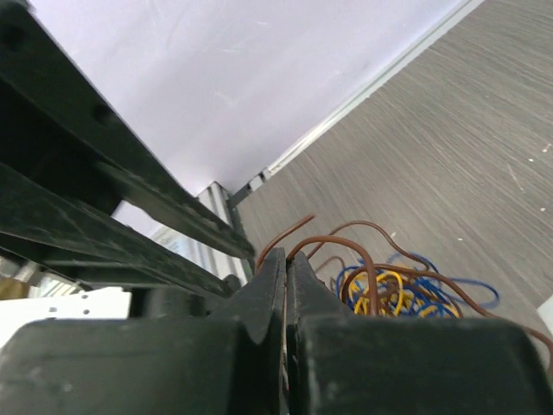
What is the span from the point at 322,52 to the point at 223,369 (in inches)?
23.87

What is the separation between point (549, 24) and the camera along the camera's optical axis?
41.0cm

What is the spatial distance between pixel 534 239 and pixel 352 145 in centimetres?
25.3

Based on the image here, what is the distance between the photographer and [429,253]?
361 mm

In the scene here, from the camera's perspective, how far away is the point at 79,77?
12.9 cm

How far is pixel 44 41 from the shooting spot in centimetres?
12.1

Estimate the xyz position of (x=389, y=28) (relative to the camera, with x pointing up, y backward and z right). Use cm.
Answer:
(28.3, -58.5, 17.9)

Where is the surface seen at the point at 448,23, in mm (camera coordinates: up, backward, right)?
(263, -524, 247)

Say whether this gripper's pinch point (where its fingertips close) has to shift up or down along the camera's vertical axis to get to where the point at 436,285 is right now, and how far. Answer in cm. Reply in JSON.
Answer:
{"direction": "down", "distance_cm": 5.3}

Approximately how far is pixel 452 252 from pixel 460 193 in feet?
0.22

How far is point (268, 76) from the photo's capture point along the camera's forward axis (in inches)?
22.74

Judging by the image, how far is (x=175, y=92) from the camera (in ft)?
1.81

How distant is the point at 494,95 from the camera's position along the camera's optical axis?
0.41m

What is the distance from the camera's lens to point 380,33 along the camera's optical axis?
0.59 meters

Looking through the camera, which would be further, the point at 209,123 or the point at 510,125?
the point at 209,123

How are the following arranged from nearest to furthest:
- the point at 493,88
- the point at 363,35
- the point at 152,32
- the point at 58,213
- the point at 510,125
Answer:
the point at 58,213, the point at 510,125, the point at 493,88, the point at 152,32, the point at 363,35

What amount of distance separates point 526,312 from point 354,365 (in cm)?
32.8

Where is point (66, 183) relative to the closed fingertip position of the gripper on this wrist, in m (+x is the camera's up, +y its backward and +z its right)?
(0.029, -0.003, -0.087)

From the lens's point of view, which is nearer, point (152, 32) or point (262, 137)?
point (152, 32)

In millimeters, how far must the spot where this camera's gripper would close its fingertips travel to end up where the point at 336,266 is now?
284

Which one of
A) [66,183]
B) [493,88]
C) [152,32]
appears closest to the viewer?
[66,183]

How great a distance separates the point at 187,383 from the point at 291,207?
486 mm

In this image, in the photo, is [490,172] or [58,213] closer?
[58,213]

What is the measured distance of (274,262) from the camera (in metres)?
0.12

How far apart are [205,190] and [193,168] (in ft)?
0.17

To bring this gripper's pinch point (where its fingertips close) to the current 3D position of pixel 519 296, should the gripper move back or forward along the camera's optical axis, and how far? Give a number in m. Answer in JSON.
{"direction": "forward", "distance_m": 0.145}

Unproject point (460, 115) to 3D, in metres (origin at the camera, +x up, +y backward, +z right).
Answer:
(0.106, -0.422, 0.213)
